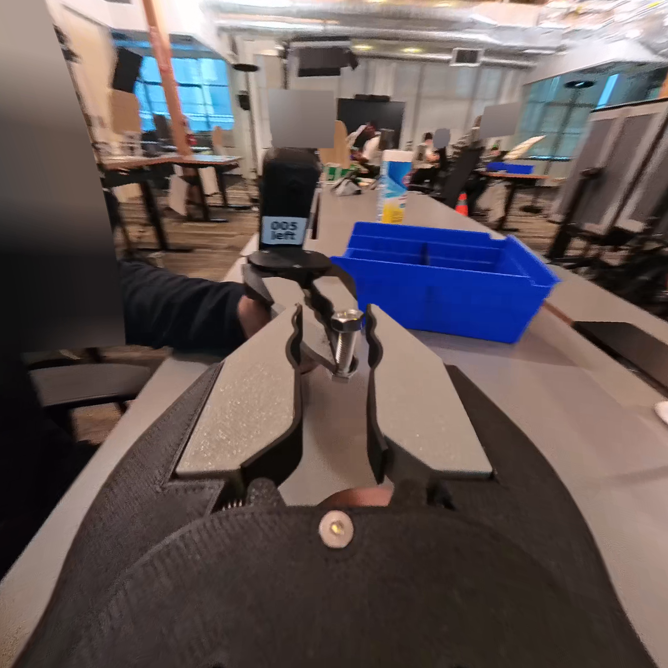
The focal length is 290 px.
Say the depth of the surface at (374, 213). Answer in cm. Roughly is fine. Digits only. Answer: 113
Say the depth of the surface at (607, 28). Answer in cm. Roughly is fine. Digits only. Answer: 426
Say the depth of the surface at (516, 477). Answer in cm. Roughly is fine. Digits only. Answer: 6
